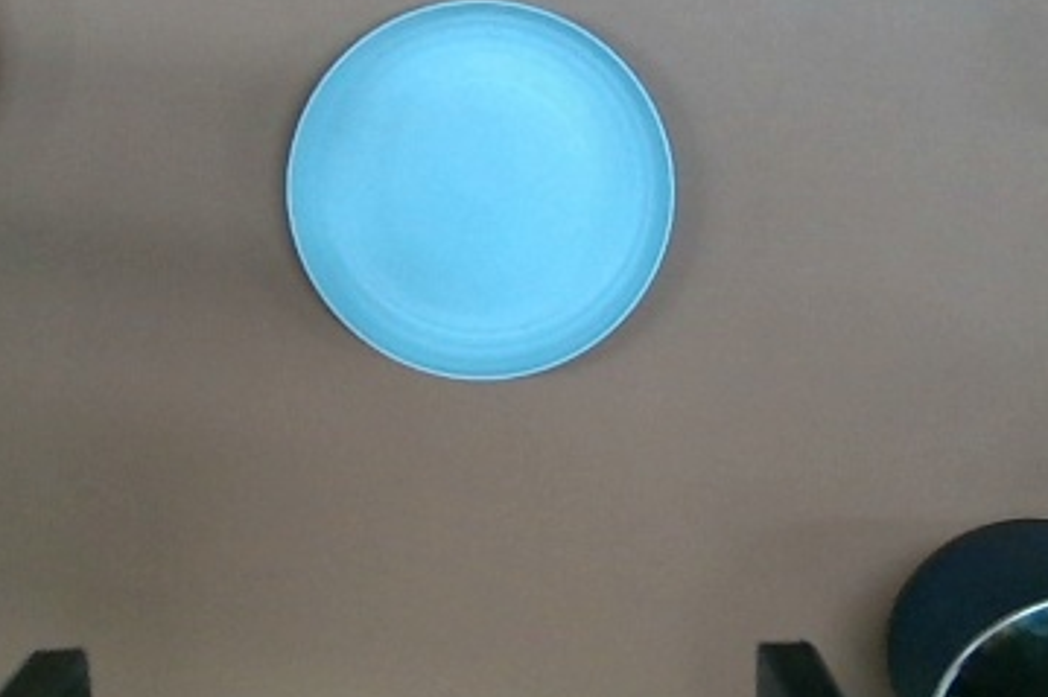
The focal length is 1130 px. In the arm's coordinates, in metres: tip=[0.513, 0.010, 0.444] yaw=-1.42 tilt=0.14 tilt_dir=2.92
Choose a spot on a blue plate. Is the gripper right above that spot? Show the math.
Blue plate: at (480, 158)
Going straight down, the gripper lands at: (517, 157)
Offset right in the image: about -0.019 m
Offset up in the image: about -0.001 m
Image right, in the arm's axes = (cos(yaw), sin(yaw)) = (cos(-1.42), sin(-1.42)) = (0.150, -0.989)
Image up, in the arm's axes = (-sin(yaw), cos(yaw)) = (0.989, 0.150)
Move = offset right * image right + offset up * image up = -0.019 * (0.150, -0.989) + (-0.001) * (0.989, 0.150) = (-0.004, 0.019) m
Goal = tip + move = (0.513, 0.010) + (-0.004, 0.019) = (0.509, 0.029) m
Length of the move = sqrt((-0.004)^2 + 0.019^2) = 0.019 m
Lined up (within 0.02 m)? 0.019 < 0.02, so yes
